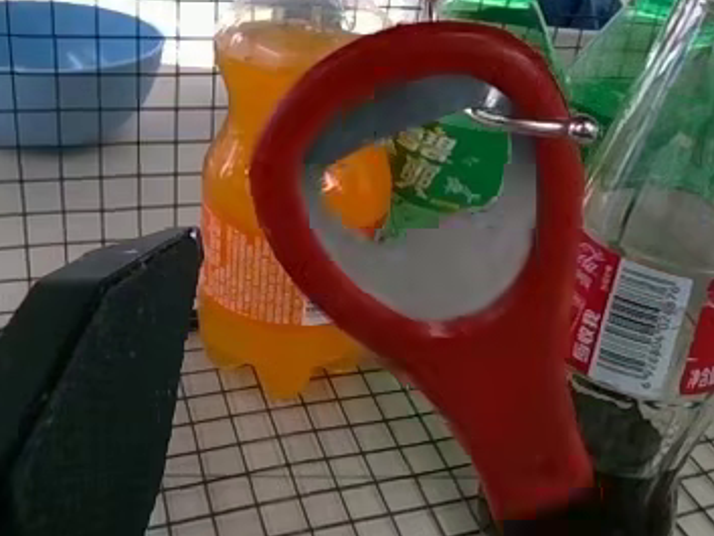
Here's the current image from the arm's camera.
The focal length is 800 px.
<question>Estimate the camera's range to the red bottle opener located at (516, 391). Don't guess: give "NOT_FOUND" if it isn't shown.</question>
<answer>0.136 m</answer>
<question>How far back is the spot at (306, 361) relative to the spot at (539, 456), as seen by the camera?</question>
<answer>0.124 m</answer>
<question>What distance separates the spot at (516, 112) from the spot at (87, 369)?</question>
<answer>0.074 m</answer>
